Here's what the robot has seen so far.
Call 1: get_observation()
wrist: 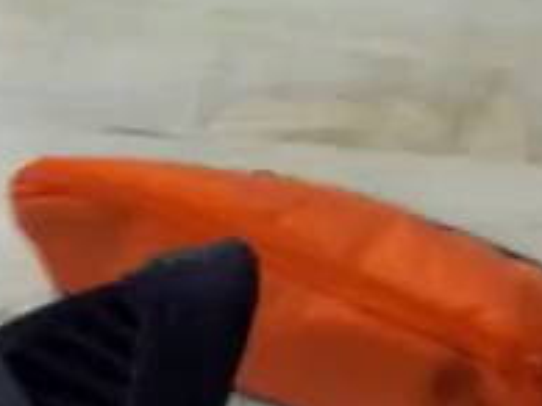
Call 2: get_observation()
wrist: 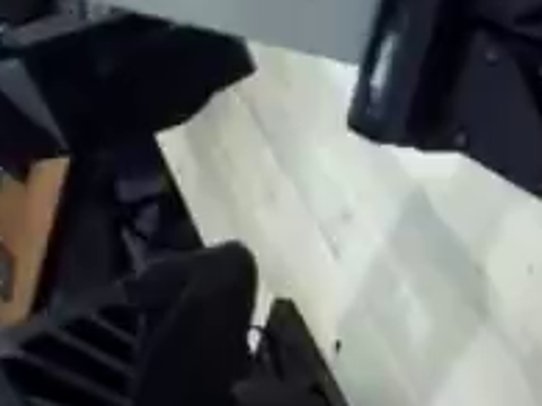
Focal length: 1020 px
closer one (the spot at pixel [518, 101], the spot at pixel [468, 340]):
the spot at pixel [518, 101]
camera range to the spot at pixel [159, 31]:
39.2cm
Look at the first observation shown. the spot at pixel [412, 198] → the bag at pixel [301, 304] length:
10.5cm
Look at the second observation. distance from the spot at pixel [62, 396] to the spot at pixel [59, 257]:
160.7cm
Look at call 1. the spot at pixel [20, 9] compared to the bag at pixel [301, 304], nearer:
the bag at pixel [301, 304]
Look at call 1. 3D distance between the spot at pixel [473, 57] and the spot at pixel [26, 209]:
19.9cm
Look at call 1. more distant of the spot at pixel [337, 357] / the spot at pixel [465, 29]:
the spot at pixel [465, 29]
